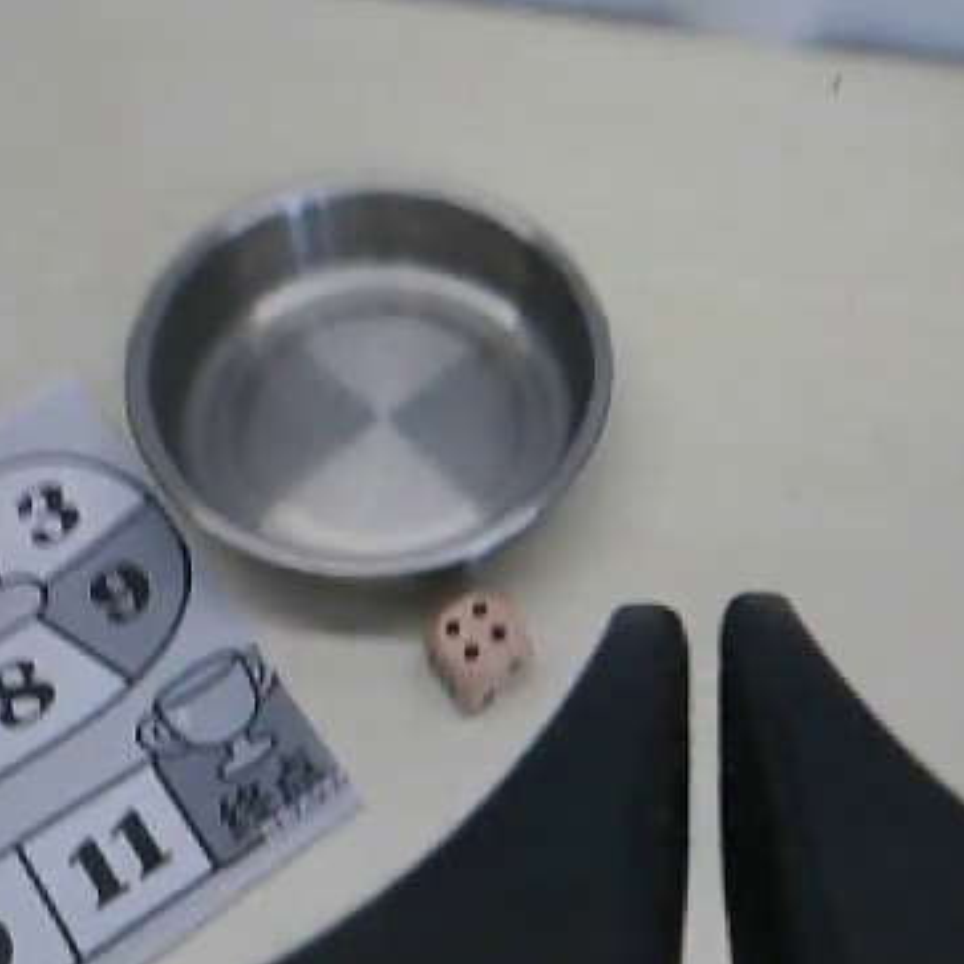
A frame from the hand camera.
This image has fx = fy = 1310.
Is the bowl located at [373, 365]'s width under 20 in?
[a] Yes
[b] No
a
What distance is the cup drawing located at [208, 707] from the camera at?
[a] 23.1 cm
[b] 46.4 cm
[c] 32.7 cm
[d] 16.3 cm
b
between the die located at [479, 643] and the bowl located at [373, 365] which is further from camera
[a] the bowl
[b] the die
a
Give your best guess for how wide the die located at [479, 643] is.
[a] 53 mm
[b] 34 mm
b
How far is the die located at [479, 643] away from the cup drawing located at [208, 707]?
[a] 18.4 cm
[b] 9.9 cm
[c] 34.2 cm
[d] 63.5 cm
b
